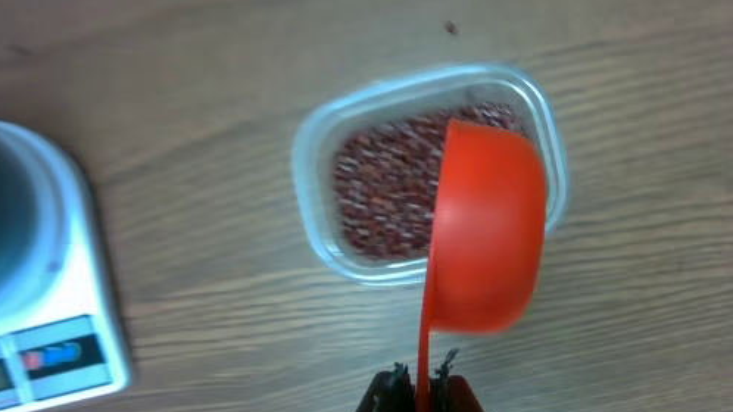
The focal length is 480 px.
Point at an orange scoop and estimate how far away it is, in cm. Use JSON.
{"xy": [486, 249], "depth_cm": 9.9}
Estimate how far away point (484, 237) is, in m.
0.099
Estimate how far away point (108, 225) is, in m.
0.369
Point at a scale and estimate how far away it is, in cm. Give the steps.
Position in the image: (47, 352)
Edge pixels: (49, 141), (49, 406)
Apparent span = 406 - 141 = 265 px
True span ≈ 19.8 cm
Depth = focal length * true span / apparent span = 480 * 19.8 / 265 = 35.9 cm
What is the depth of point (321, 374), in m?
0.359
